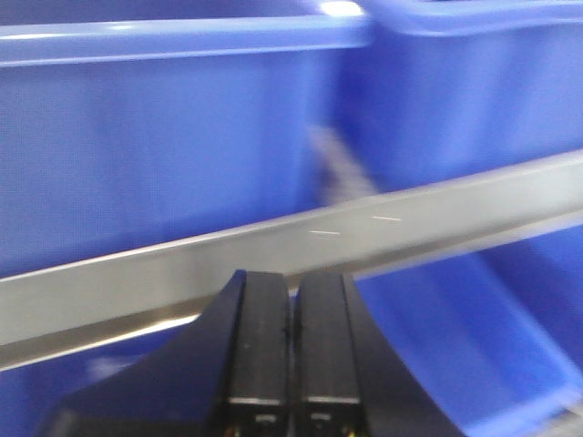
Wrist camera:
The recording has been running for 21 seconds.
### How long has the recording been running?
21 seconds

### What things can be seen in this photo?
Blue plastic bins, grey metal rails and the dark fingers of a gripper are in view.

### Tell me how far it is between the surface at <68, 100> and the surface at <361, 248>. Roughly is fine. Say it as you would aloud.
Two hundred fifty-five millimetres.

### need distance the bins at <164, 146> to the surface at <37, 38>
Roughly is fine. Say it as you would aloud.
Eighty-two millimetres.

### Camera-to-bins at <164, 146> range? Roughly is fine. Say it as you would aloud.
Two hundred sixty-four millimetres.

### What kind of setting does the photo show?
It looks like a rack or storage frame with metal rails.

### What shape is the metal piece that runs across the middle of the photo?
It is a long, straight, narrow bar.

